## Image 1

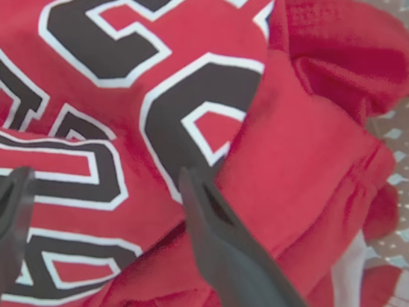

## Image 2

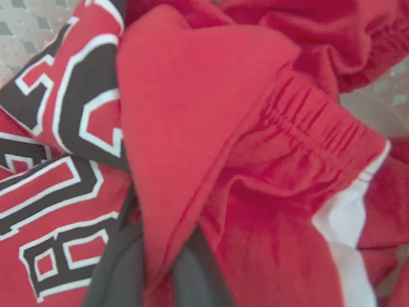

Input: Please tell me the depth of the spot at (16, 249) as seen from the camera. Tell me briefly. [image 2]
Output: The camera is 0.116 metres from the spot at (16, 249).
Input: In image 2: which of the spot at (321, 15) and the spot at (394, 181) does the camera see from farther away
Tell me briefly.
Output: The spot at (394, 181) is the more distant one.
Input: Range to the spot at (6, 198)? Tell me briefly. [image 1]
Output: The camera is 0.080 metres from the spot at (6, 198).
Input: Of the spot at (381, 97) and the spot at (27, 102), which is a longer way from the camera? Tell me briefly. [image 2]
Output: It would be the spot at (381, 97).
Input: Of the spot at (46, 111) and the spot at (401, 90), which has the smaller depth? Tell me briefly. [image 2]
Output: the spot at (46, 111)
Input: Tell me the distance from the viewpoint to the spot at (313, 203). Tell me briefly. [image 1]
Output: The depth is 0.115 metres.
